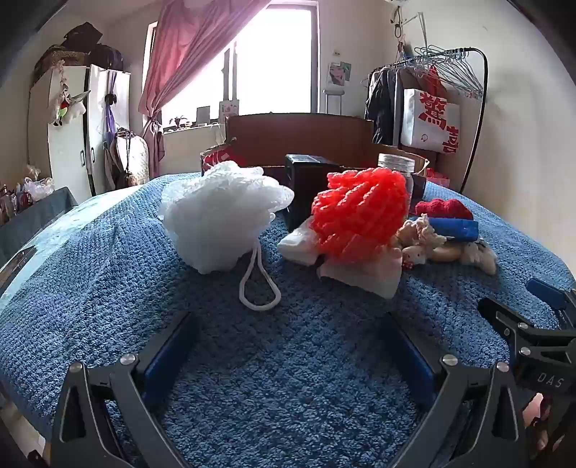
Input: The surface at 198,293 to the white cloth seen at 363,274, how far? Write numbers in words.
Output: Ten centimetres.
Input: Where along the depth axis is the dark box seen at 309,180, counting from the camera? Write numbers in words.
Output: Eighteen centimetres.
Input: Determine whether the surface at 300,67 is positioned at a distance of less than 380 centimetres from the camera.
Output: Yep.
Input: The blue towel seen at 288,360 and the white cloth seen at 363,274: which of them is farther from the lens?
Output: The white cloth.
Input: If you stretched a string from the surface at 300,67 straight to the dark box seen at 309,180, how long would it be? Write numbers in words.
Output: Two hundred fifteen centimetres.
Input: Relative to the camera, is the surface at 268,236 nearer than the surface at 198,293?
Output: Nope.
